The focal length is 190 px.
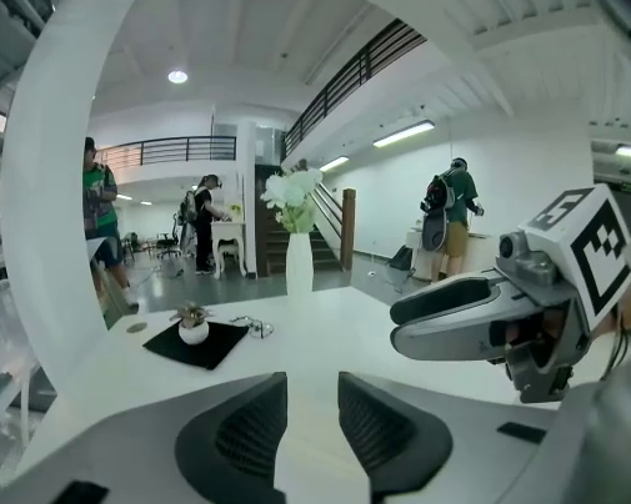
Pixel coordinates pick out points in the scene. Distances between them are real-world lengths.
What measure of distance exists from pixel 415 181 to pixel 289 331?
3536 millimetres

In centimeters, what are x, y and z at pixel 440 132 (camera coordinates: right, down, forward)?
(198.5, -197.9, 255.7)

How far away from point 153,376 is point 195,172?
6.204 meters

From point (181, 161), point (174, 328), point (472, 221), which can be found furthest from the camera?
point (181, 161)

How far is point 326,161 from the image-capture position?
15.325ft

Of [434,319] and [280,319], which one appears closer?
[434,319]

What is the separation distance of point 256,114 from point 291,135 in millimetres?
1592

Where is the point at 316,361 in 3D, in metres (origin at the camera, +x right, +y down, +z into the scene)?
(0.003, 0.195, 0.303)

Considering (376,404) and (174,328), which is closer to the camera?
(376,404)

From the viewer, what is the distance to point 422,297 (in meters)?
0.161

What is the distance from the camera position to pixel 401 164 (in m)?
3.292

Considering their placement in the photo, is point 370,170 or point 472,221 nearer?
point 472,221

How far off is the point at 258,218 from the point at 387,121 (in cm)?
269.8

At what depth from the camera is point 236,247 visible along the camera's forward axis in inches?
103.35

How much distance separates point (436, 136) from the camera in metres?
2.627

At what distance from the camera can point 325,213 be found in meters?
3.639

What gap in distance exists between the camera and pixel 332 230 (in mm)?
3429

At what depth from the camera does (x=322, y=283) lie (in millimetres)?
2333

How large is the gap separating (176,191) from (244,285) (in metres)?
4.721

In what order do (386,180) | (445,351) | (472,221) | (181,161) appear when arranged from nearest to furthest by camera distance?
(445,351) < (472,221) < (386,180) < (181,161)

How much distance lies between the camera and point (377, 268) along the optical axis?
3174mm

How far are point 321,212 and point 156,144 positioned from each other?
210.36 inches

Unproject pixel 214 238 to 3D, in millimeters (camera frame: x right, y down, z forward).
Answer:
(-1329, -200, 2331)
